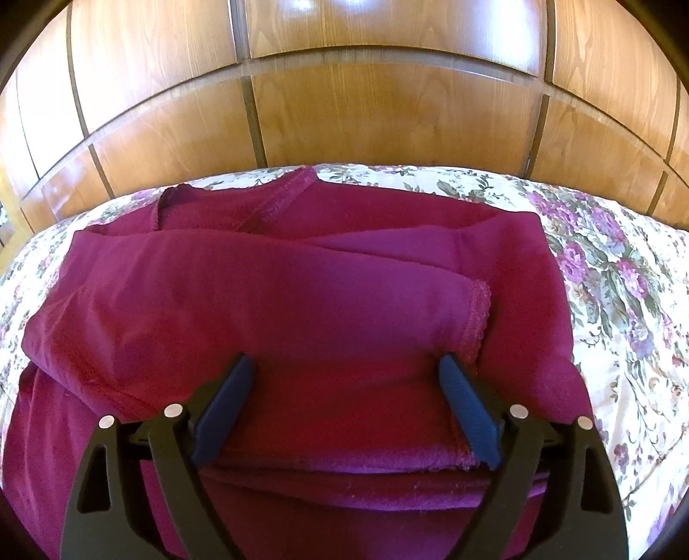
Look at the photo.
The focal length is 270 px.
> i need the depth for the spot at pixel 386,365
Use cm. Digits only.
10
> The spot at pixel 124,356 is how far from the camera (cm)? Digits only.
10
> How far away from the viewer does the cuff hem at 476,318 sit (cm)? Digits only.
11
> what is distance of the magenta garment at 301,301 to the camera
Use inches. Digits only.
4
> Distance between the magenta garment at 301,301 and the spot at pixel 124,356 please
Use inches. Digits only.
4
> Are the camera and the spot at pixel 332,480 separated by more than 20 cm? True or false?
false
